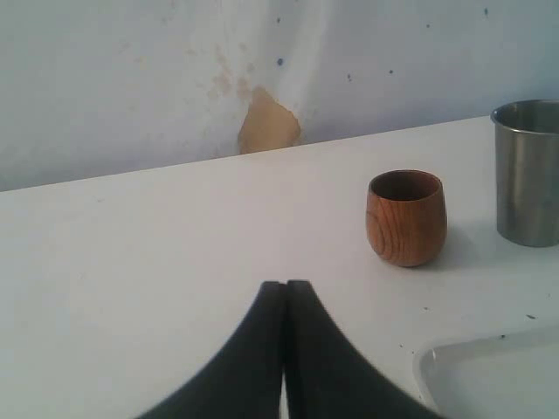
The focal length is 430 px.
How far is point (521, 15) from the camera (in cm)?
69.2
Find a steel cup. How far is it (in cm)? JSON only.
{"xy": [527, 175], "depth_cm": 37.5}
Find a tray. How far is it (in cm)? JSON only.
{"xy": [428, 366], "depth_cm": 31.2}
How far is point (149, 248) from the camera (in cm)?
51.1
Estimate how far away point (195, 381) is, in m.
0.070
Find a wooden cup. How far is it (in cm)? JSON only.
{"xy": [406, 218], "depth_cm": 37.7}
